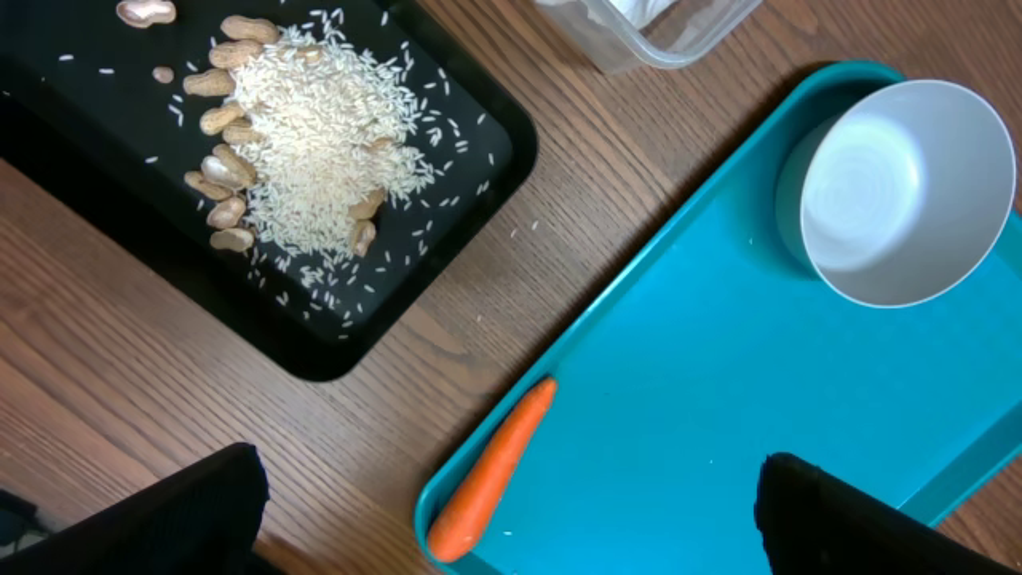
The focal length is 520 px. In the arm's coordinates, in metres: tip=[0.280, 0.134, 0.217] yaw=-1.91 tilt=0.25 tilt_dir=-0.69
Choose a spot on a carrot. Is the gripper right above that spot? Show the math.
Carrot: at (459, 526)
Going straight down, the gripper lands at: (477, 263)
Gap right in the picture ≈ -0.012 m
Gap up in the picture ≈ -0.161 m
Picture right, in the arm's axes = (cos(yaw), sin(yaw)) = (cos(-1.91), sin(-1.91)) = (-0.333, -0.943)
Picture up, in the arm's axes = (-sin(yaw), cos(yaw)) = (0.943, -0.333)
Move = gap right · picture right + gap up · picture up = -0.012 · (-0.333, -0.943) + (-0.161) · (0.943, -0.333) = (-0.148, 0.065) m
Goal = tip + move = (0.280, 0.134) + (-0.148, 0.065) = (0.132, 0.199) m
Distance to move = √((-0.148)² + 0.065²) = 0.162 m
Lined up (within 0.02 m)? 0.162 ≥ 0.02, so no
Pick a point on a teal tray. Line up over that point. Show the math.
Teal tray: at (719, 364)
Going straight down, the gripper lands at: (477, 263)
Gap right in the picture ≈ 0.160 m
Gap up in the picture ≈ -0.068 m
Picture right, in the arm's axes = (cos(yaw), sin(yaw)) = (cos(-1.91), sin(-1.91)) = (-0.333, -0.943)
Picture up, in the arm's axes = (-sin(yaw), cos(yaw)) = (0.943, -0.333)
Move = gap right · picture right + gap up · picture up = 0.160 · (-0.333, -0.943) + (-0.068) · (0.943, -0.333) = (-0.117, -0.128) m
Goal = tip + move = (0.280, 0.134) + (-0.117, -0.128) = (0.163, 0.006) m
Distance to move = √((-0.117)² + (-0.128)²) = 0.173 m
Lined up already (within 0.02 m)? 0.173 ≥ 0.02, so no
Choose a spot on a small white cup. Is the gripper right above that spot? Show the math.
Small white cup: at (896, 184)
Going straight down, the gripper lands at: (477, 263)
Gap right in the picture ≈ 0.257 m
Gap up in the picture ≈ 0.052 m
Picture right, in the arm's axes = (cos(yaw), sin(yaw)) = (cos(-1.91), sin(-1.91)) = (-0.333, -0.943)
Picture up, in the arm's axes = (-sin(yaw), cos(yaw)) = (0.943, -0.333)
Move = gap right · picture right + gap up · picture up = 0.257 · (-0.333, -0.943) + 0.052 · (0.943, -0.333) = (-0.037, -0.260) m
Goal = tip + move = (0.280, 0.134) + (-0.037, -0.260) = (0.243, -0.126) m
Distance to move = √((-0.037)² + (-0.260)²) = 0.263 m
Lined up (within 0.02 m)? 0.263 ≥ 0.02, so no
